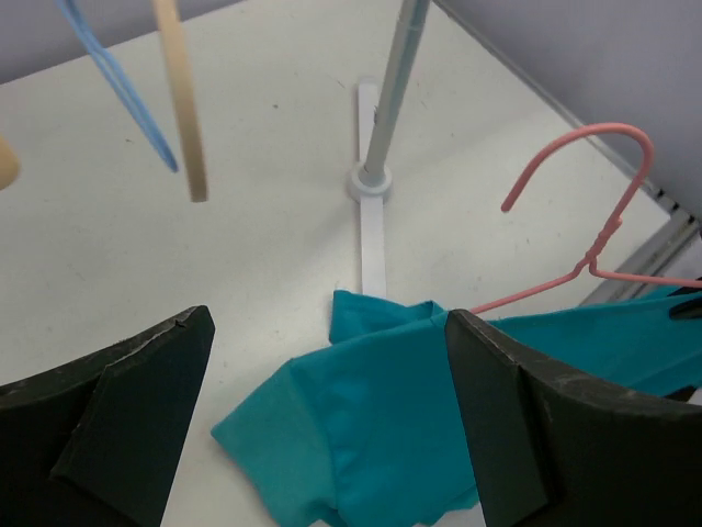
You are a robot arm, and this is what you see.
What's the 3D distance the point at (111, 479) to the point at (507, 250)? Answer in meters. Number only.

0.567

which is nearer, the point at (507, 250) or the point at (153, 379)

point at (153, 379)

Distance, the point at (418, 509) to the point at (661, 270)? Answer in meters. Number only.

0.489

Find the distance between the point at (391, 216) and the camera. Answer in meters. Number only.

0.579

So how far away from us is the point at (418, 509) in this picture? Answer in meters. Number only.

0.401

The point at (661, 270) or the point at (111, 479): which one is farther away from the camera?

point at (661, 270)

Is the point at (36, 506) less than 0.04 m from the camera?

No.

